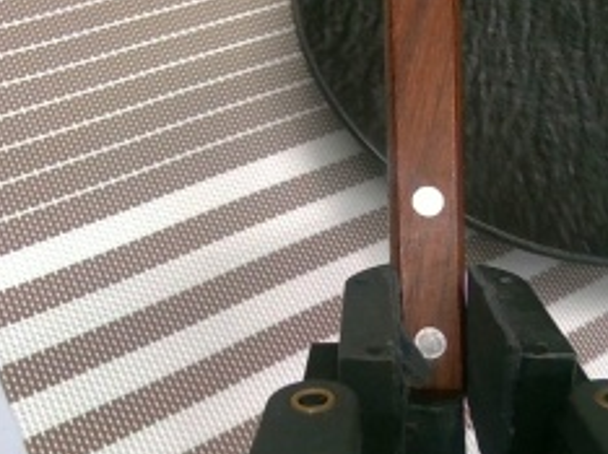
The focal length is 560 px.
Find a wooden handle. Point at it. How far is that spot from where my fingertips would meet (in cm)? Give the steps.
Where the fingertips would meet: pixel (425, 338), depth: about 11.2 cm
Wooden handle: pixel (432, 291), depth: about 10.4 cm
Forward = object depth - fingertip depth = 10.4 - 11.2 = -0.8 cm
Right of the fingertips: about 0.1 cm
Down from the fingertips: about -0.9 cm
Distance = sqrt(forward^2 + right^2 + down^2) = sqrt((-0.8)^2 + 0.1^2 + (-0.9)^2) = 1.2 cm
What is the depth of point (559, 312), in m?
0.19
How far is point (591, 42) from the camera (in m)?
0.23
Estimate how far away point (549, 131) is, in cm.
20.5
